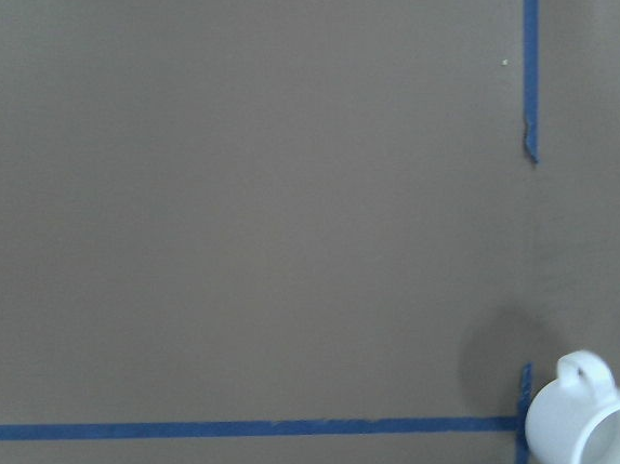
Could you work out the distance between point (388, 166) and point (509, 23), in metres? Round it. 0.13 m.
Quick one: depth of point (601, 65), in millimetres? 347 mm.
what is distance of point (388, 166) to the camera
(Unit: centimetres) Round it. 34 cm.
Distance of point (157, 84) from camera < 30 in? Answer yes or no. Yes.
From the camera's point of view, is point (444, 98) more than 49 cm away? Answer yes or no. No.
